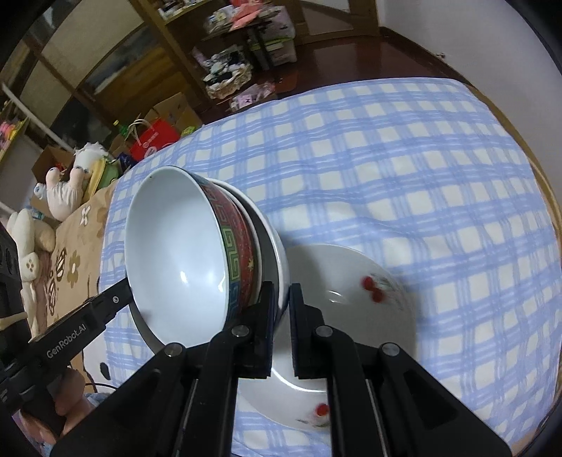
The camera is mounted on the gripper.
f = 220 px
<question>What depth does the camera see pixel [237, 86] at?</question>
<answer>~967 millimeters</answer>
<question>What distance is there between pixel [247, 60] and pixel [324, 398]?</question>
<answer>~1547 millimeters</answer>
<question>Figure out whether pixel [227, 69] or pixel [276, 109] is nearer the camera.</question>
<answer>pixel [276, 109]</answer>
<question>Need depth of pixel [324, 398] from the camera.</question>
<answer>~166 millimeters</answer>
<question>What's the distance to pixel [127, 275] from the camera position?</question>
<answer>~134 millimeters</answer>
